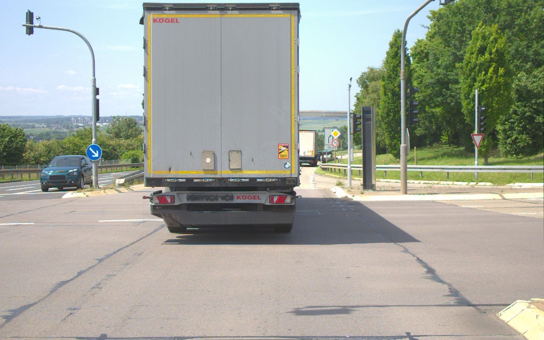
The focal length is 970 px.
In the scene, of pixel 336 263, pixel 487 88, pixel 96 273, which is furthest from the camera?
pixel 487 88

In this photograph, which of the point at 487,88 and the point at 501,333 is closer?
the point at 501,333

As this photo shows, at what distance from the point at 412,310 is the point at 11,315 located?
3894 mm

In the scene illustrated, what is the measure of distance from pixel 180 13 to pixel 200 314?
290 inches

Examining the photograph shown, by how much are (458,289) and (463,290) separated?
10 centimetres

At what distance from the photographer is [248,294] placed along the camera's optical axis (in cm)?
1062

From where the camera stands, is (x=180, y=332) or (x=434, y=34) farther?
(x=434, y=34)

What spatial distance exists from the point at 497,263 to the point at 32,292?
664cm

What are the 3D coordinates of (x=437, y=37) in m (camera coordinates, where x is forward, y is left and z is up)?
(76.45, -13.20, 10.08)

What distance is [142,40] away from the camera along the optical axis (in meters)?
15.3

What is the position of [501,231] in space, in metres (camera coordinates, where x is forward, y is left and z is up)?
(19.75, -4.70, -1.31)

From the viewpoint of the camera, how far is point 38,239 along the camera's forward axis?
1718 centimetres

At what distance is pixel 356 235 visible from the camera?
1865cm

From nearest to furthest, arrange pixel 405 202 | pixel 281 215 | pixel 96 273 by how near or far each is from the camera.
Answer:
1. pixel 96 273
2. pixel 281 215
3. pixel 405 202

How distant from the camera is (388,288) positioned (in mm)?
11233

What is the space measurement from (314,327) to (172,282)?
3.47 metres

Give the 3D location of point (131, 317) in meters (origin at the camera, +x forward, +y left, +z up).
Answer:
(9.25, 1.32, -1.43)

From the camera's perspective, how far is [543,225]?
2147cm

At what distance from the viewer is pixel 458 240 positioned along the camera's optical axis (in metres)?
17.8

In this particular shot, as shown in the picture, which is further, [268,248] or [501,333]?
[268,248]

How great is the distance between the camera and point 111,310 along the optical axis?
9.40m

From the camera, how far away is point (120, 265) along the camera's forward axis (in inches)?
528

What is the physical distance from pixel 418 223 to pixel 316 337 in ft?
46.4
